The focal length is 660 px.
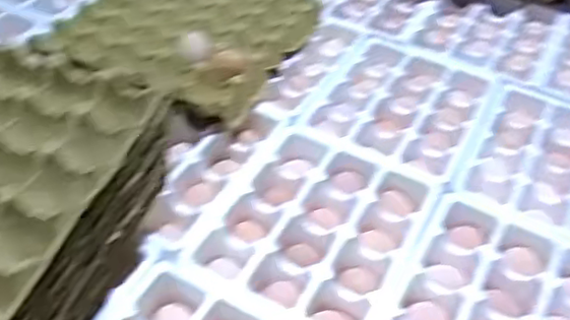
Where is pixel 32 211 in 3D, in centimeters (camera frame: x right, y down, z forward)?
(-17.6, 3.6, 44.9)

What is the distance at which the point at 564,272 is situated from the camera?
68.2 centimetres

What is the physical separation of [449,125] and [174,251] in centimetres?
39.9

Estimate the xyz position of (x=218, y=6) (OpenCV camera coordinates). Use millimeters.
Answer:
(-89, -205, 888)

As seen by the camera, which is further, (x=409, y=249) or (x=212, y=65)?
(x=212, y=65)

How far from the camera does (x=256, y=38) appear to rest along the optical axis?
0.83m

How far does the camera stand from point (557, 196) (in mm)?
761

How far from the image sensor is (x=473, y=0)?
1097 millimetres

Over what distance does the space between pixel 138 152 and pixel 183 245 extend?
0.13m

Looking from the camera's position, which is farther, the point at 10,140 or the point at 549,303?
the point at 549,303

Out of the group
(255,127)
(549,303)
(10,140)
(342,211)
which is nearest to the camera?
(10,140)

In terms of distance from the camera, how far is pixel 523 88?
0.90 meters

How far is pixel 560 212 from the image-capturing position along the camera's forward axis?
0.74 m

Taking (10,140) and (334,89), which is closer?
(10,140)

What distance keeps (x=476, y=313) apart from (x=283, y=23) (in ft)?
1.43

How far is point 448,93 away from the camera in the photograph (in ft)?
2.87

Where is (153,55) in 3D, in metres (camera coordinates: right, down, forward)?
(-0.156, -0.124, 0.780)

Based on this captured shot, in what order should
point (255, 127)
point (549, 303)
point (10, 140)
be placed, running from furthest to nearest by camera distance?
point (255, 127)
point (549, 303)
point (10, 140)

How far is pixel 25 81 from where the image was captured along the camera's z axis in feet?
1.78

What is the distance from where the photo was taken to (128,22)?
0.83 metres

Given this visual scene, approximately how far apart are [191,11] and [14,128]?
416mm

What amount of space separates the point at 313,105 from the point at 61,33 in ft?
1.04

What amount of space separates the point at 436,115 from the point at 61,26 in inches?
18.99
